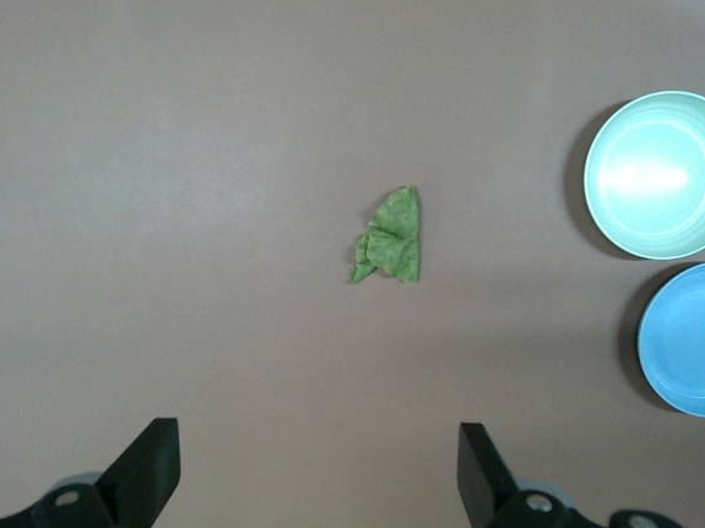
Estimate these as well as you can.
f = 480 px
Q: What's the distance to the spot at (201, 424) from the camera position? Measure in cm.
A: 61.4
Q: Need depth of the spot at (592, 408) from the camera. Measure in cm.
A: 61.4
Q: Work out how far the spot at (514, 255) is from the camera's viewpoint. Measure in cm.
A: 59.7
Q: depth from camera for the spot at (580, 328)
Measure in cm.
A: 60.5
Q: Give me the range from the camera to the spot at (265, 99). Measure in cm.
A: 57.9
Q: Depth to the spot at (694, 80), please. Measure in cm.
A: 57.8
